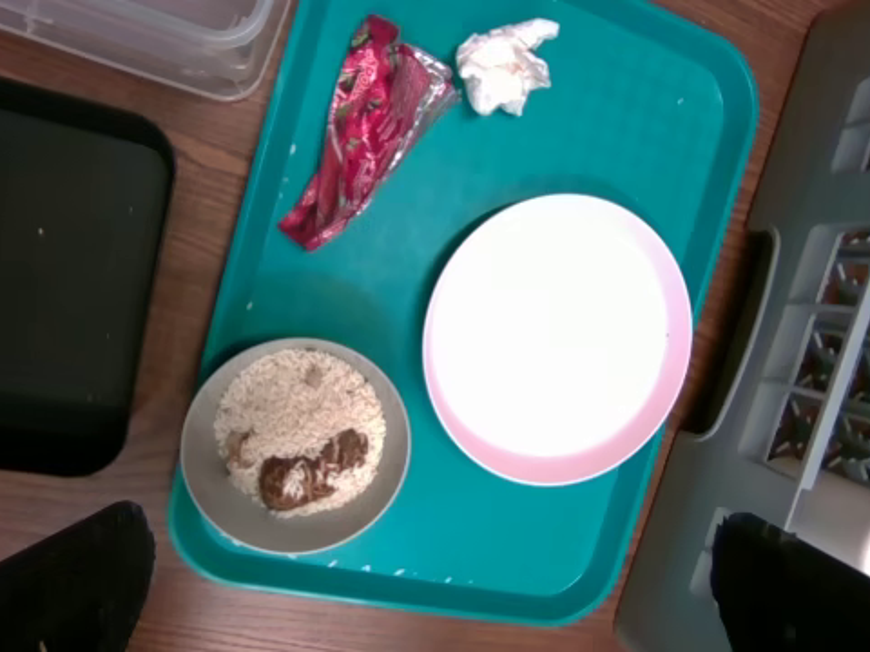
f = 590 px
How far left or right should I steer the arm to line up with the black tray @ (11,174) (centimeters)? Left: 22.2 centimetres
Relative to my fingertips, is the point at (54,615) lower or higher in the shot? Lower
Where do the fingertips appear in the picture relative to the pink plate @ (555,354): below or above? Below
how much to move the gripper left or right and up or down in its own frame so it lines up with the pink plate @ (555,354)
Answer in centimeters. Right: 7.9 centimetres; down: 11.5 centimetres
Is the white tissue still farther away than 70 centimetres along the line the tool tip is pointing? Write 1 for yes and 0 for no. 0
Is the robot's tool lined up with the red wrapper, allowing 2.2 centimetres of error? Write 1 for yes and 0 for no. 0
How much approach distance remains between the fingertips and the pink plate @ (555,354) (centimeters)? About 27.2 centimetres
